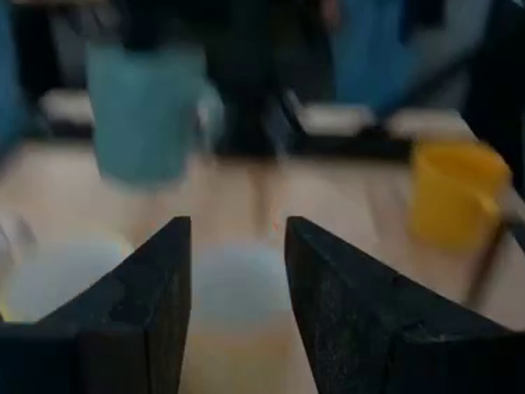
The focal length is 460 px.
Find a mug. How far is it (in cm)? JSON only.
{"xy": [461, 171], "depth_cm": 50.8}
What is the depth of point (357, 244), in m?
0.51
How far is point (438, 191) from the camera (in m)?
0.48
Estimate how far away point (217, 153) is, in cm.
69.6
